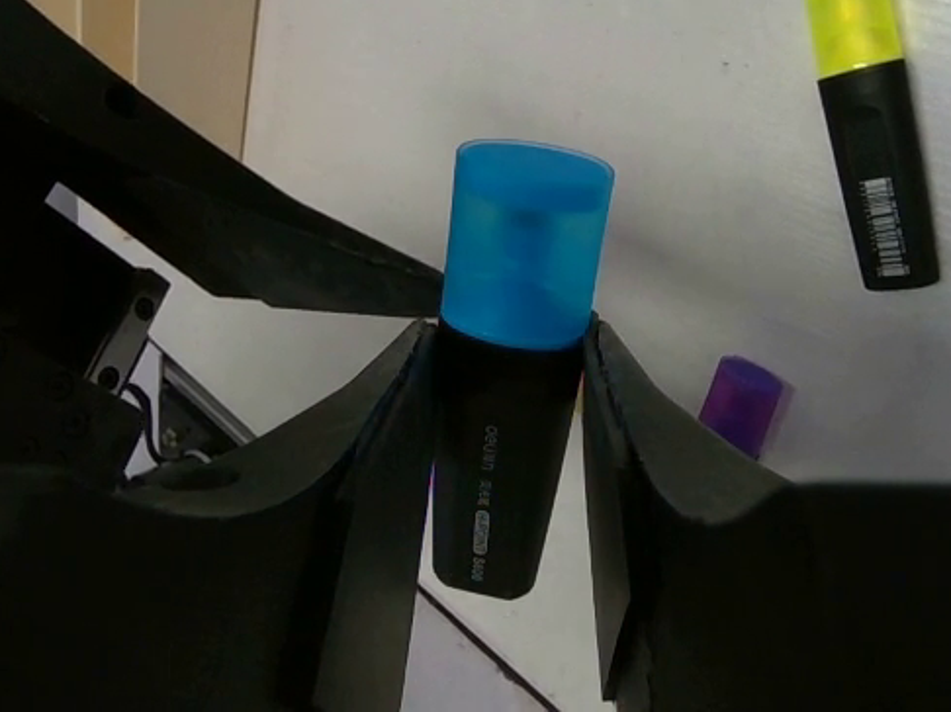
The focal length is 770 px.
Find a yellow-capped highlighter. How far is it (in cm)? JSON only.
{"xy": [865, 90], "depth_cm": 24.0}
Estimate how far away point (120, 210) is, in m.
0.172
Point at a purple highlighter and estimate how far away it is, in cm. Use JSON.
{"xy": [744, 398], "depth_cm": 28.8}
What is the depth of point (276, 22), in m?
0.452
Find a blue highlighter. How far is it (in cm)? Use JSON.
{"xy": [531, 204], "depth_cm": 12.2}
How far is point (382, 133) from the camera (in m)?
0.410
